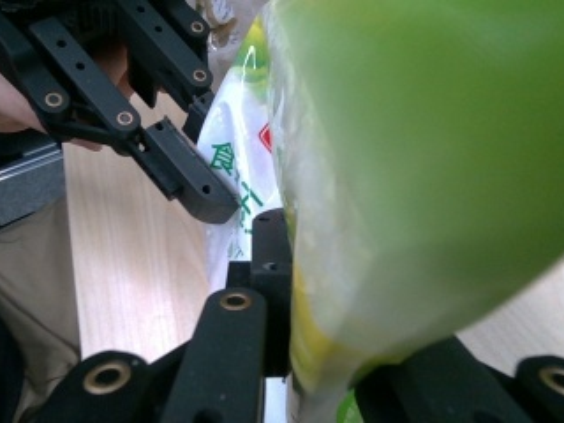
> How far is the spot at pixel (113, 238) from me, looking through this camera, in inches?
approx. 9.7 in
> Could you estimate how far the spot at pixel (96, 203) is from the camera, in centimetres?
approx. 26.4 cm
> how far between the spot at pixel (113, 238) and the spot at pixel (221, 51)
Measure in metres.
approx. 0.144 m
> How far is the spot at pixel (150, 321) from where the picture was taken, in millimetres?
approx. 214 mm
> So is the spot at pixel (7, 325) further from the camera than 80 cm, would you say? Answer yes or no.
no
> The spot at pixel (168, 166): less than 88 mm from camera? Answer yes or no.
no
